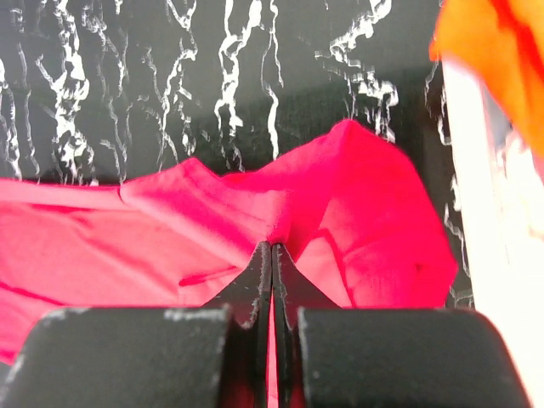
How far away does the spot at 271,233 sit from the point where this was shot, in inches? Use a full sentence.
From the lens, the spot at 271,233 is about 6.2 inches away.
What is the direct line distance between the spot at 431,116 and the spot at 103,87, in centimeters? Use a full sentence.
The actual distance between the spot at 431,116 and the spot at 103,87 is close to 32.9 centimeters.
